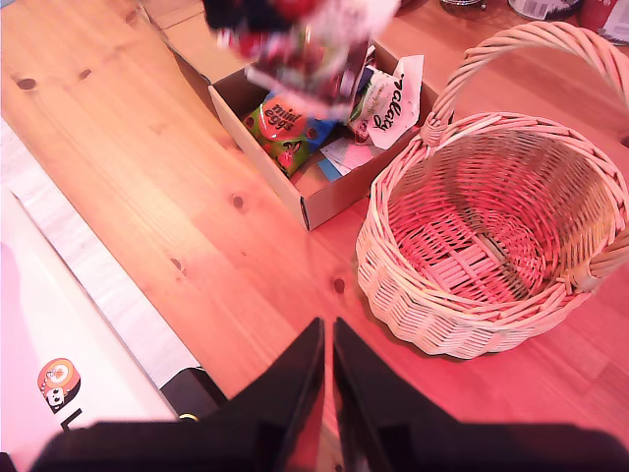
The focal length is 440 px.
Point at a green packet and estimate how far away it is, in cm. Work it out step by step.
Location: (285, 122)
Opposite edges: (264, 101), (313, 154)
Apparent size = sqrt((313 - 264)**2 + (154 - 101)**2) = 72 px
Real size ~ 8.7 cm
Depth = focal length * real size / apparent size = 440 * 8.7 / 72 = 53.2 cm
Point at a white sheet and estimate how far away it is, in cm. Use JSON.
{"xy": [58, 325], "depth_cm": 44.6}
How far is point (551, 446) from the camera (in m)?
0.054
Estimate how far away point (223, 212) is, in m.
0.509
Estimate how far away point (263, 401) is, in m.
0.084
